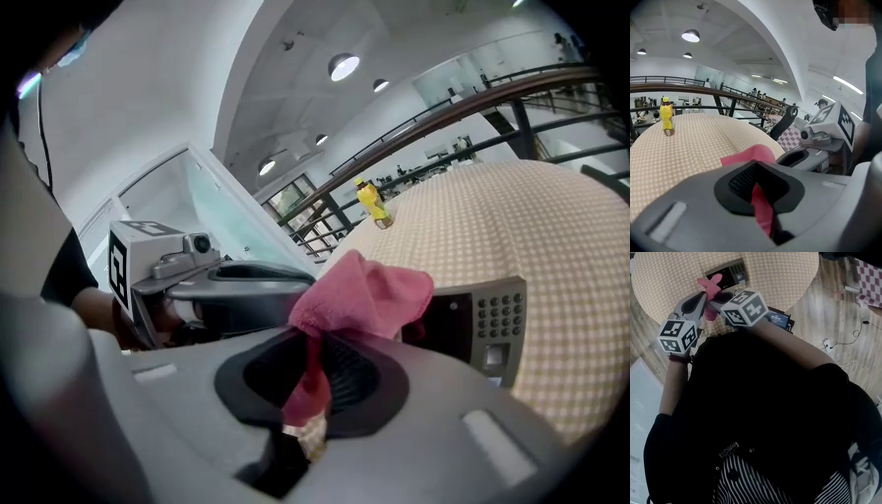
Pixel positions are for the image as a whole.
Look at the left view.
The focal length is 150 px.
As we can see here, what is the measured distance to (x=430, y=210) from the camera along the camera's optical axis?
0.42m

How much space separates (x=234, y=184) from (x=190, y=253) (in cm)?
182.6

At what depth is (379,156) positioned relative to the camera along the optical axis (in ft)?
2.59

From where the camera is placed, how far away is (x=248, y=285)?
0.329 ft

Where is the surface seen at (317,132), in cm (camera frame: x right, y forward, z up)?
(-6.0, 511.9, 472.5)

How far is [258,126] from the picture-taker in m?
3.37

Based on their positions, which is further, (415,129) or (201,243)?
(415,129)

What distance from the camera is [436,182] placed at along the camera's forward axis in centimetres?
49.6

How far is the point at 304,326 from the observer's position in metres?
0.09

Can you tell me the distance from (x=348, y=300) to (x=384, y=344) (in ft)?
0.11

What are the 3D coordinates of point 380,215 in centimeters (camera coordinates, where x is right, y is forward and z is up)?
(23.1, 52.6, 12.2)

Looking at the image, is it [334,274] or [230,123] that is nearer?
[334,274]

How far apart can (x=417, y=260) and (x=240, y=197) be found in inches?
70.96

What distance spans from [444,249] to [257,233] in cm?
186.7

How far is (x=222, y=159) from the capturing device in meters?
1.68

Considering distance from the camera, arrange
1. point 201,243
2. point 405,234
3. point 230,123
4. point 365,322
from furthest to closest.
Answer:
point 230,123
point 405,234
point 201,243
point 365,322

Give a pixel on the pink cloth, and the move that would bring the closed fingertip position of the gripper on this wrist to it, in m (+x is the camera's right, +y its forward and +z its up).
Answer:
[362,291], offset (0.035, -0.014, 0.025)

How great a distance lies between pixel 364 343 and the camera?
0.07m
